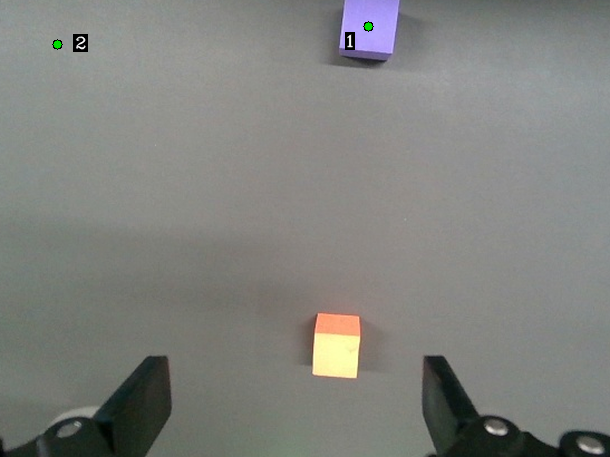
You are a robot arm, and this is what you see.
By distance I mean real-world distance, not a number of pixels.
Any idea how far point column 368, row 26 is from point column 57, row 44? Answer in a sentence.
The 3D distance between point column 368, row 26 and point column 57, row 44 comes to 40.9 centimeters.
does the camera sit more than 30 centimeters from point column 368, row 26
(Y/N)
Y.
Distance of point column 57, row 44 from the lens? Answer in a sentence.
Relative to the camera, point column 57, row 44 sits at a depth of 56.8 centimeters.
